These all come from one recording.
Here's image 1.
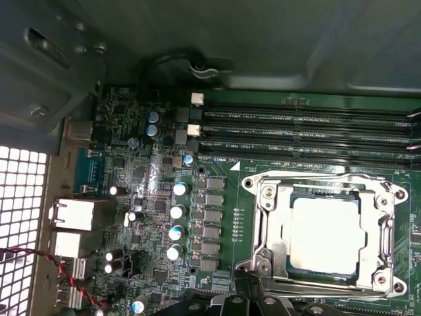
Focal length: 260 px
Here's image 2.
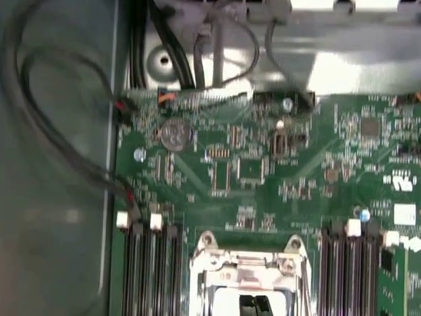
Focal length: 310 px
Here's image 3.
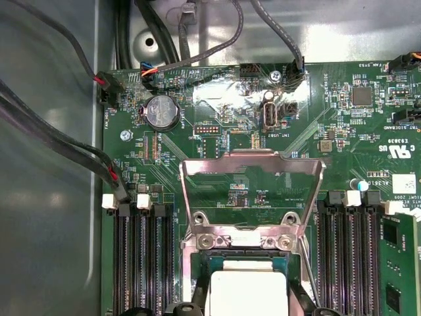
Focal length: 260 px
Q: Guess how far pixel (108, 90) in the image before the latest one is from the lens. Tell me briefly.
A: Close to 17 centimetres.
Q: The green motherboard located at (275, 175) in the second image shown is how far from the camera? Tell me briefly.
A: The depth is 19 centimetres.
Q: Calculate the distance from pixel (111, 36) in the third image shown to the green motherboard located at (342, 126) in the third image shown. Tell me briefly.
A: Roughly 17 centimetres.
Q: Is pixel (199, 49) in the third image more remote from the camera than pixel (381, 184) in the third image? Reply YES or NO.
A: YES
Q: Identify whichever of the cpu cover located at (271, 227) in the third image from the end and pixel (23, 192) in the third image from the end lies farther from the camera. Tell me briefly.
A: Probably the cpu cover located at (271, 227) in the third image from the end.
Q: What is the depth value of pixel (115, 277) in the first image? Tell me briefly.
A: The camera is 17 centimetres from pixel (115, 277) in the first image.
